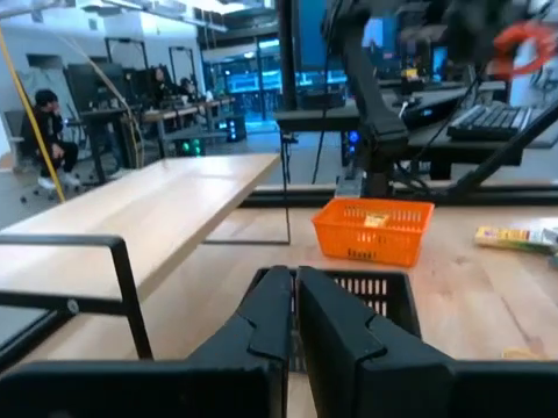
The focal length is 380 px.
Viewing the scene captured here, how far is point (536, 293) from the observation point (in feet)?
1.43

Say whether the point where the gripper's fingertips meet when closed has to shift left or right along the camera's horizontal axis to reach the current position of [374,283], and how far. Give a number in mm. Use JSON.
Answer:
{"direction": "right", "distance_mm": 97}

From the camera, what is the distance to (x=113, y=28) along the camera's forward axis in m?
4.17

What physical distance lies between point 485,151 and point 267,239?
58.4 centimetres

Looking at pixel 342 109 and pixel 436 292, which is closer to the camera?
pixel 436 292

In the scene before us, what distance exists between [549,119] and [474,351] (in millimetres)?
504

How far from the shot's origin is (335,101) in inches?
48.09

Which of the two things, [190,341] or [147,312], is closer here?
[190,341]

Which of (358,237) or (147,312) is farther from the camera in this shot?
(358,237)

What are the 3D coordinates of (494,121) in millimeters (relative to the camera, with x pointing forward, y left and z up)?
(971, -536, 219)

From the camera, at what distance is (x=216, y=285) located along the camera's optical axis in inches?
20.07

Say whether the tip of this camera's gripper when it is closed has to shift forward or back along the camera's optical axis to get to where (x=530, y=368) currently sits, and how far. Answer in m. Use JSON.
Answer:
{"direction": "back", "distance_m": 0.073}

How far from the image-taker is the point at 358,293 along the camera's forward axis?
40.6 centimetres

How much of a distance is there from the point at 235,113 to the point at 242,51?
26.02 inches

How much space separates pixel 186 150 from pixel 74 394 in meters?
4.17

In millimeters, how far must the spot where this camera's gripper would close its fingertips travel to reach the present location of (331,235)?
441

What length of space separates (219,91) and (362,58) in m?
3.67

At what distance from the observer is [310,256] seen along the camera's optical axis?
0.57 meters

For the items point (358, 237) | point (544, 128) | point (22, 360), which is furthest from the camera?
point (544, 128)

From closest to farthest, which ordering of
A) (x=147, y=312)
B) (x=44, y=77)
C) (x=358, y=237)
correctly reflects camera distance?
1. (x=147, y=312)
2. (x=358, y=237)
3. (x=44, y=77)

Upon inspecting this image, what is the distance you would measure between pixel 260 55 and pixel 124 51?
156.8cm

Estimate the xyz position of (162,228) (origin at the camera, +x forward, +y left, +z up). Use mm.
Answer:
(305, 97, -16)

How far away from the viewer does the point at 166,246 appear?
0.27m

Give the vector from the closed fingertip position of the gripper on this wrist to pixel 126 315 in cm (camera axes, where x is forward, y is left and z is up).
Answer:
(9.5, 8.9, -3.9)

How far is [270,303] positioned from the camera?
3.11 inches

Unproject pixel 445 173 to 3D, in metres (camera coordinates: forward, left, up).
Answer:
(0.982, -0.422, 0.090)

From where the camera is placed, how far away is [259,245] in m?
0.62
